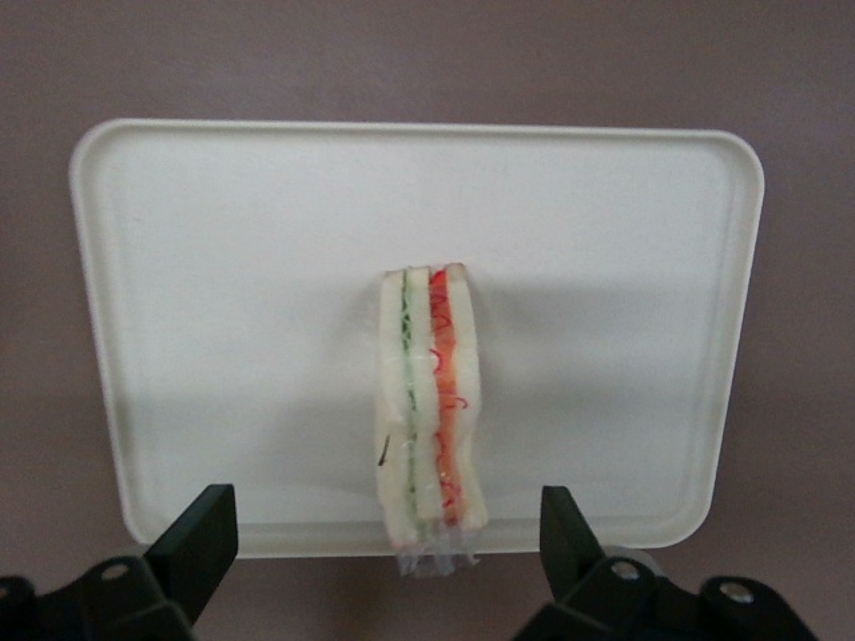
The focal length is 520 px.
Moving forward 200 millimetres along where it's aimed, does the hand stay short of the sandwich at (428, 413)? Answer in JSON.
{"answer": false}
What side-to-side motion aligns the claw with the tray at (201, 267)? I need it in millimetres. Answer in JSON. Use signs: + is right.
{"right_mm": -119}
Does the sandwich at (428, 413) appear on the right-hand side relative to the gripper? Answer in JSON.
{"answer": true}
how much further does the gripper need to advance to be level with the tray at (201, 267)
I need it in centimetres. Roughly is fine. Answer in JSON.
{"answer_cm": 15}
